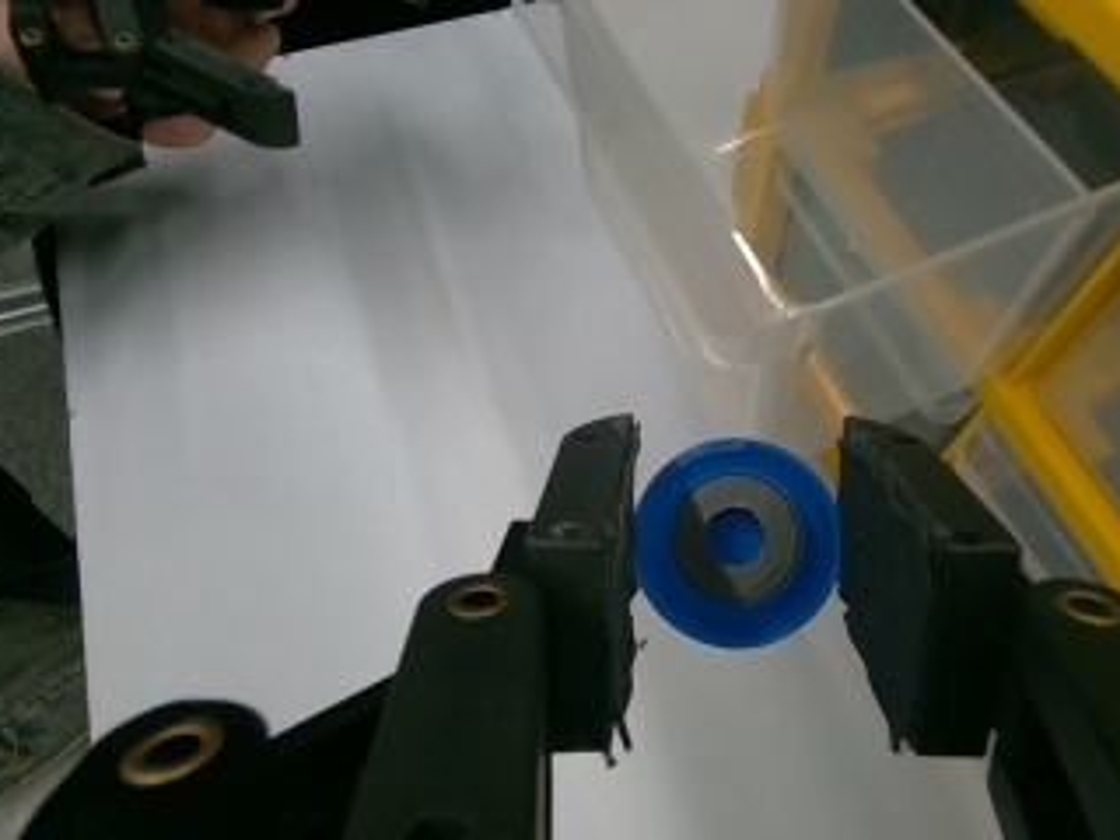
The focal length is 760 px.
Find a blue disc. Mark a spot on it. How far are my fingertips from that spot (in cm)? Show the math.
Where the fingertips would meet: pixel (720, 464), depth ≈ 11.2 cm
Blue disc: pixel (736, 512), depth ≈ 8.8 cm
Forward = object depth − fingertip depth = 8.8 − 11.2 = -2.4 cm
Right of the fingertips ≈ 0.0 cm
Down from the fingertips ≈ 0.4 cm
Distance = √(forward² + right² + down²) = √((-2.4)² + 0.0² + 0.4²) = 2.4 cm
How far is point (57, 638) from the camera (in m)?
0.373
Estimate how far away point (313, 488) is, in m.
0.319
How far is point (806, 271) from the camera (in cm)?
30.9
